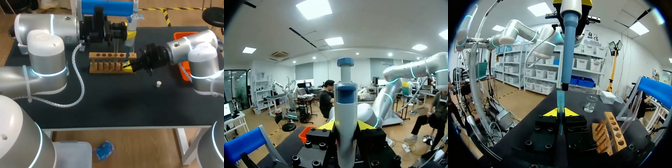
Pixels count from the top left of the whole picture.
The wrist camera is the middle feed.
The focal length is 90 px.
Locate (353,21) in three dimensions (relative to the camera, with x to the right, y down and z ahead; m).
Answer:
(0.390, -1.584, 1.747)

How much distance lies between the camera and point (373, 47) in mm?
3351

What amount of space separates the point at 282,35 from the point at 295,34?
0.437 m

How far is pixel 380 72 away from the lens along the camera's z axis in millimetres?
4905

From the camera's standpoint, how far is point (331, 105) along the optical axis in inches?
71.06

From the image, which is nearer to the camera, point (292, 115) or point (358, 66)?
point (292, 115)

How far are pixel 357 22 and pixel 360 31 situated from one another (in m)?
0.493

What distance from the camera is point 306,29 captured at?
1.993 m

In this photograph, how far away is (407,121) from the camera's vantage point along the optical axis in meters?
1.662

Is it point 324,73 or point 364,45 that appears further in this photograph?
point 324,73

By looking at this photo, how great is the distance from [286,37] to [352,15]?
1999mm

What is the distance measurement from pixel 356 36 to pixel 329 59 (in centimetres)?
294.8

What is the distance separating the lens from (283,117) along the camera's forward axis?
8.165ft

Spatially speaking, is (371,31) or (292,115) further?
(292,115)

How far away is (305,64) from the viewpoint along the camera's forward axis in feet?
18.452

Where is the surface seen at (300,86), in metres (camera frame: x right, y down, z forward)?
(-2.415, 0.131, 5.622)

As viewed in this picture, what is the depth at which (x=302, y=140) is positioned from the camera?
44.2 centimetres
